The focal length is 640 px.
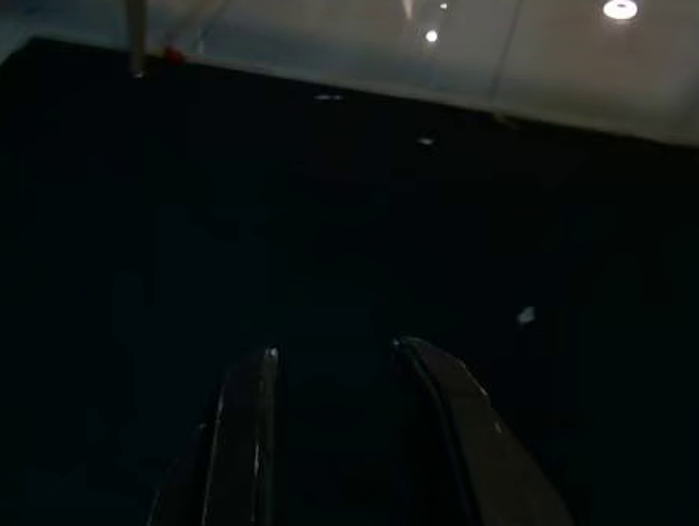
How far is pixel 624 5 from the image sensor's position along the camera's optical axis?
4.079 feet

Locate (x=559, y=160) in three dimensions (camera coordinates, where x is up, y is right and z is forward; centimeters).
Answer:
(15.4, 31.3, 101.3)

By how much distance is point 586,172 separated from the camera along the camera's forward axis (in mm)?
1001

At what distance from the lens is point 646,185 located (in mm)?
987

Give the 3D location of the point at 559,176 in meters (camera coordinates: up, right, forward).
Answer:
(0.128, 0.308, 0.997)

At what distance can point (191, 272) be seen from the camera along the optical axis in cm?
90.3

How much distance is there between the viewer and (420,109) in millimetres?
1087

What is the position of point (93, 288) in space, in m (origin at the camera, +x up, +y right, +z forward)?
(-0.036, -0.362, 0.893)

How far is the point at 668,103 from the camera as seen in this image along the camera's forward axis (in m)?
1.089

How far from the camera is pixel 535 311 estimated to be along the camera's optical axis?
0.871 meters

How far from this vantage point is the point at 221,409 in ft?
0.277

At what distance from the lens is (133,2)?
104.6 cm
